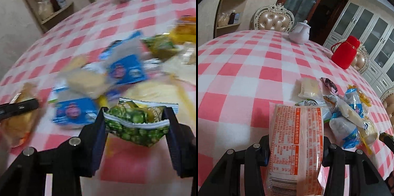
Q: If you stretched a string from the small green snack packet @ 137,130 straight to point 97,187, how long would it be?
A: 10.2 cm
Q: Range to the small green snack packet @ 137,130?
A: 10.5 cm
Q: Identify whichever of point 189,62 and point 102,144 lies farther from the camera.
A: point 189,62
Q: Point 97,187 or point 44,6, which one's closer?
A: point 97,187
